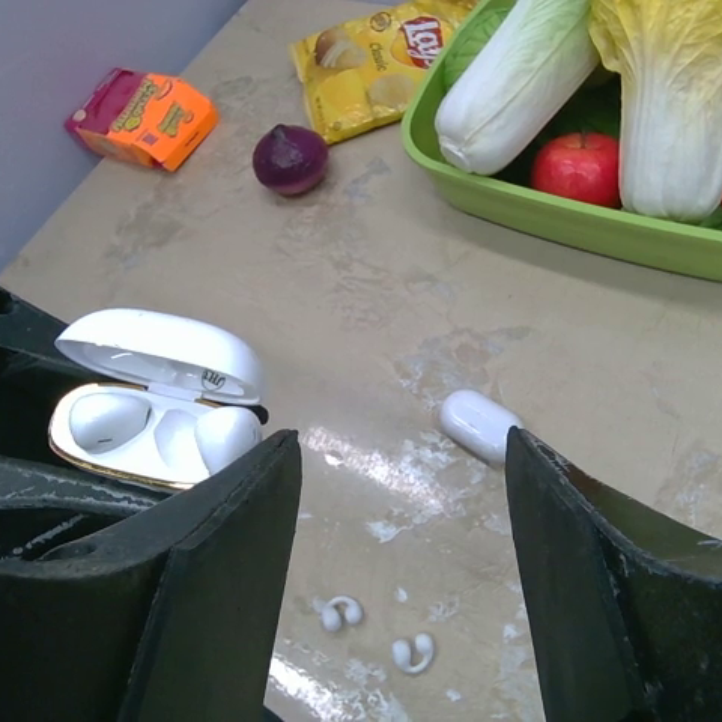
[request] Is the white charging case at pixel (x=176, y=361) rightward of where the gripper currently is?
[A] No
[B] Yes
[reply] A
[request] Estimate the straight-line distance from the gripper tips to the earbud at pixel (x=103, y=420).
[A] 11.4 cm
[B] 7.1 cm
[reply] B
[request] The white capsule at pixel (x=474, y=420) right of the gripper?
[A] Yes
[B] No
[reply] A
[request] Forward gap along the tool axis between gripper tips and the white capsule at pixel (x=474, y=420)?
[A] 9.6 cm
[B] 16.6 cm
[reply] B
[request] camera to the white charging case at pixel (x=176, y=361) distance pls
[A] 69.0 cm
[B] 23.5 cm
[C] 13.7 cm
[D] 40.3 cm
[reply] C
